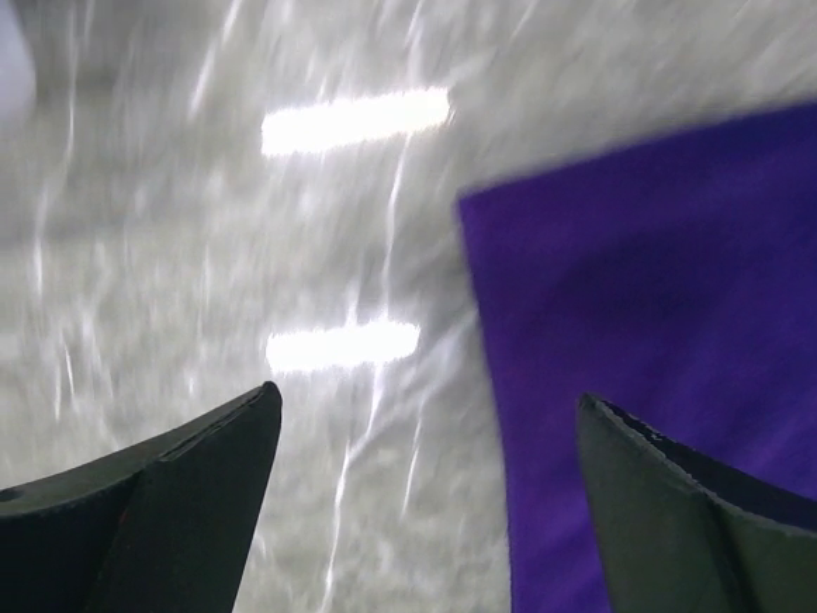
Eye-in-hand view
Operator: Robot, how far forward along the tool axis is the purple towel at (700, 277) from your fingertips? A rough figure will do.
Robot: Approximately 7 centimeters.
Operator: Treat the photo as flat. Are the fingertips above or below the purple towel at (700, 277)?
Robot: Below.
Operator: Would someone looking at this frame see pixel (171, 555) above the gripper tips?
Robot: No.
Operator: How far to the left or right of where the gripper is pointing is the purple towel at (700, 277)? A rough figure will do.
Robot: Right 10 centimeters.
